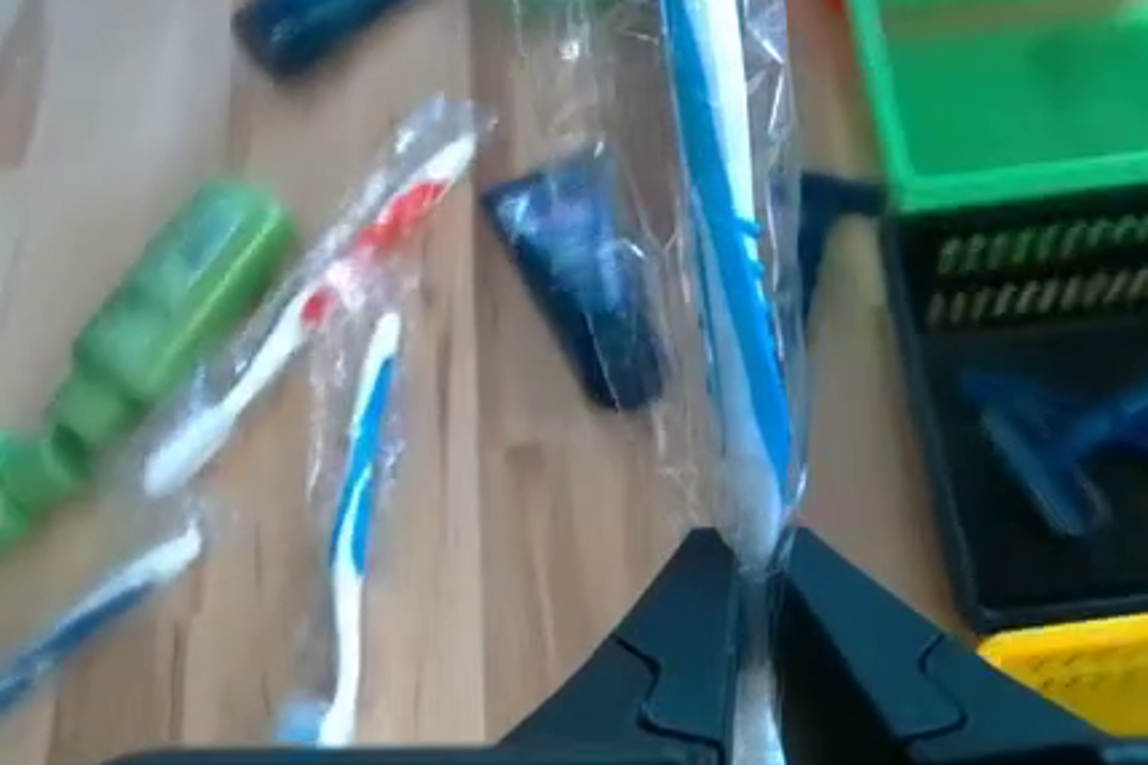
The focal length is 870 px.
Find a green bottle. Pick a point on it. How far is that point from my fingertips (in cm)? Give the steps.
Where the fingertips would meet: pixel (760, 559), depth: about 10.9 cm
Green bottle: pixel (191, 290), depth: about 28.0 cm
Ahead = object depth - fingertip depth = 28.0 - 10.9 = 17.1 cm
Right of the fingertips: about -16.8 cm
Down from the fingertips: about -5.8 cm
Total distance = sqrt(ahead^2 + right^2 + down^2) = sqrt(17.1^2 + (-16.8)^2 + (-5.8)^2) = 24.7 cm
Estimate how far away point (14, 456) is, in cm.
26.3
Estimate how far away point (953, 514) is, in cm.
20.1
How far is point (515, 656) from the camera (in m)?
0.246
